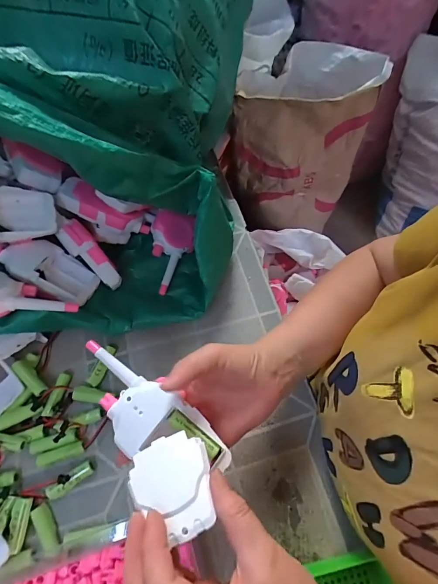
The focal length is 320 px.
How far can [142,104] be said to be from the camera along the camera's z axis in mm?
341

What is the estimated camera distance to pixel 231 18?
0.514 meters

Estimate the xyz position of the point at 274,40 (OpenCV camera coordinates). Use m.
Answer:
(0.137, -0.624, 0.800)

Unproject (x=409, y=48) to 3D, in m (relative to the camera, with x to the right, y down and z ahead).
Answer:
(0.528, -0.673, 0.892)

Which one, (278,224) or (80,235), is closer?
(80,235)

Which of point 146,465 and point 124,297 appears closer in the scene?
point 146,465

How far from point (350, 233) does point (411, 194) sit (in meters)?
0.501

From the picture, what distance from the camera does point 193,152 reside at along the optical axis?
39.8 cm

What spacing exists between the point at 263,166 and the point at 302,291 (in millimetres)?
404

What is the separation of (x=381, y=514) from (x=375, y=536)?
2.3 cm

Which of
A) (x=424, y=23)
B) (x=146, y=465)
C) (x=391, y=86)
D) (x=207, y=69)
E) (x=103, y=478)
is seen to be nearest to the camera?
(x=146, y=465)

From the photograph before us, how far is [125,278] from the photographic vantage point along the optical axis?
1.516 ft

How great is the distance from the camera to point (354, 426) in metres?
0.285

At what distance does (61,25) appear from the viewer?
0.326m

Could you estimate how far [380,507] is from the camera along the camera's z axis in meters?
0.253

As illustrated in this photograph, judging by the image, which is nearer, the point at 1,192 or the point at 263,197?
the point at 1,192

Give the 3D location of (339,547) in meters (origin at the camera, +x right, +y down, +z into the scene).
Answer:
(0.127, 0.268, 0.339)

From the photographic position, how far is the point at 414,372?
0.238 meters

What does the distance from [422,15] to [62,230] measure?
1061mm

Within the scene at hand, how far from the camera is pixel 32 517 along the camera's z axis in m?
0.340

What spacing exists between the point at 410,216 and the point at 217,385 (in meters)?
1.165

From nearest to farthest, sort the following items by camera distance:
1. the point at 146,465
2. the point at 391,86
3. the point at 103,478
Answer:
1. the point at 146,465
2. the point at 103,478
3. the point at 391,86

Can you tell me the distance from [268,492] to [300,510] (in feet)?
0.122
